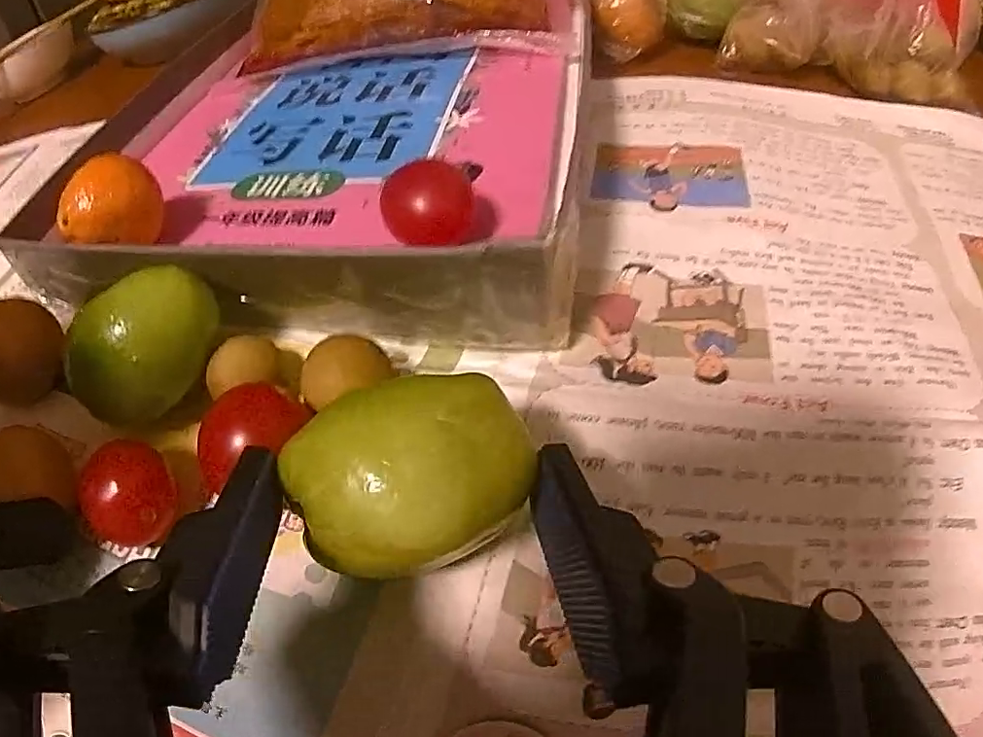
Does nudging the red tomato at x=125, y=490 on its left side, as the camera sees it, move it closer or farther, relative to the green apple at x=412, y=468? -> Closer.
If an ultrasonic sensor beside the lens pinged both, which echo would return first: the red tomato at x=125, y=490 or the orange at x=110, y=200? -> The red tomato.
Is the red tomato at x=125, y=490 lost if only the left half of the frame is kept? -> No.
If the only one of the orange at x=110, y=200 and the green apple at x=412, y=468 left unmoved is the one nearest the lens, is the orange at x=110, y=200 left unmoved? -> No.
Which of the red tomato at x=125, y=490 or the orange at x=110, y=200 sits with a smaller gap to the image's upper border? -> The orange.
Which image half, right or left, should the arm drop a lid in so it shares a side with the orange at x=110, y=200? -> Left.
